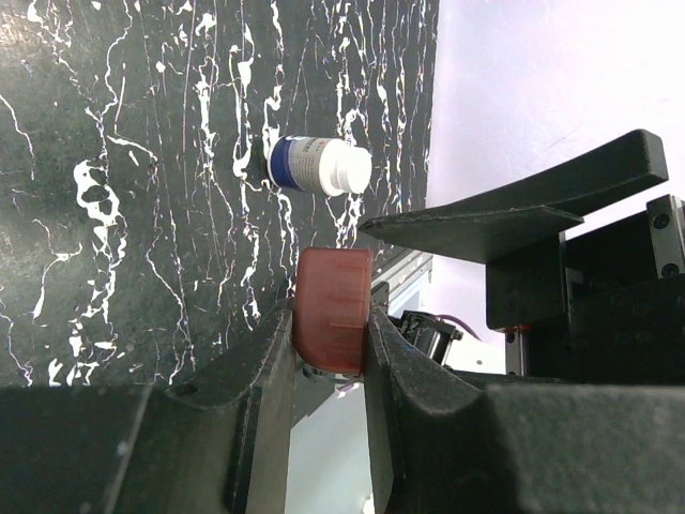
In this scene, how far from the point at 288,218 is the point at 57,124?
0.229m

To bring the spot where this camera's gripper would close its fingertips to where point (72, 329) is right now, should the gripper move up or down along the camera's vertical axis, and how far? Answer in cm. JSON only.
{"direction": "down", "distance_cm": 2.7}

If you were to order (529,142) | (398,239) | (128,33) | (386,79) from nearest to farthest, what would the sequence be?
(398,239) → (128,33) → (386,79) → (529,142)

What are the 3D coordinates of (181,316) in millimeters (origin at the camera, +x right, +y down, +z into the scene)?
(-126, 46, 344)

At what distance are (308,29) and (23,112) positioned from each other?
10.56 inches

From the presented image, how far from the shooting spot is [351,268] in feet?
0.413

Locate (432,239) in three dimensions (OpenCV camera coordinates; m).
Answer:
(0.049, -0.010, 0.207)

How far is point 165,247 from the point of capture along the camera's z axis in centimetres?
31.7

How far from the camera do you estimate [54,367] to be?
0.870 feet

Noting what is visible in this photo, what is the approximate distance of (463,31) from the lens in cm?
65.0

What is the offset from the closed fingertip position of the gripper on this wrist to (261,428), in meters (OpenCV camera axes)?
(-0.011, 0.012, -0.076)

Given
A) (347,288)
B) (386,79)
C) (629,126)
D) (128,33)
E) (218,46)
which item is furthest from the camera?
(629,126)

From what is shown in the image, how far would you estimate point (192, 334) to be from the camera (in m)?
0.358

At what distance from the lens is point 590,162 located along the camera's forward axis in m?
0.165

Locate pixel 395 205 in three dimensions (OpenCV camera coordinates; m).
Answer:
(0.094, -0.085, 0.647)

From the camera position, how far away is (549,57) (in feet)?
1.979

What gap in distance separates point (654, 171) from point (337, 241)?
0.396 m

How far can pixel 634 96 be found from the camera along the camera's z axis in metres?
0.569

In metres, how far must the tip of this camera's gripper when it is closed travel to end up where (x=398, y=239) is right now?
0.075

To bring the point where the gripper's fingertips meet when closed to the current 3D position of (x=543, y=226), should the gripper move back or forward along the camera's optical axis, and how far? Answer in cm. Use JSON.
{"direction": "forward", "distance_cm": 3.6}

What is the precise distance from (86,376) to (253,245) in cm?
17.4

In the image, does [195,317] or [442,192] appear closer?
[195,317]

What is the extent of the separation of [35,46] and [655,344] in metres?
0.318

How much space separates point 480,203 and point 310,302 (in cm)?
10.1

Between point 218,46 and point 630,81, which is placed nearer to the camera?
point 218,46

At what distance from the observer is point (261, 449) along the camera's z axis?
2.93 inches

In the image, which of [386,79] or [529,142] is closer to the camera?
[386,79]
